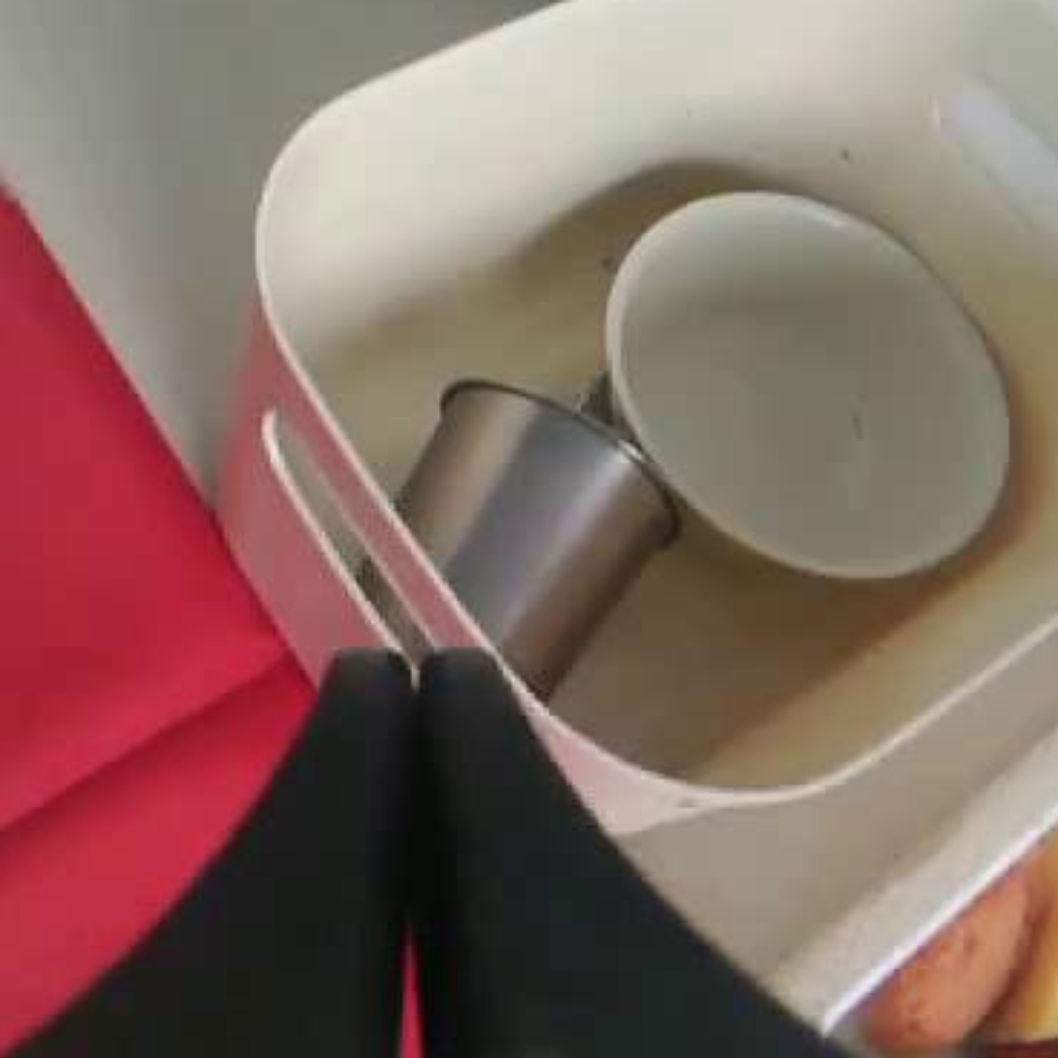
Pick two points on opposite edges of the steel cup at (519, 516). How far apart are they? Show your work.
Physical size ≈ 6.6 cm
Edge pixels: (426, 445), (623, 594)
Size in the image = √((623 - 426)² + (594 - 445)²) = 247 px
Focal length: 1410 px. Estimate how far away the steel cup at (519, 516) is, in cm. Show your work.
Depth = focal length × physical size / size in the image = 1410 × 6.6 / 247 = 37.7 cm
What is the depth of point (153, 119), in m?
0.460
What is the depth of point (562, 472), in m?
0.366
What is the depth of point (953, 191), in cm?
42.4
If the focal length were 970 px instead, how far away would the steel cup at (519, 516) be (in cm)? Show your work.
Depth = focal length × physical size / size in the image = 970 × 6.6 / 247 = 25.9 cm
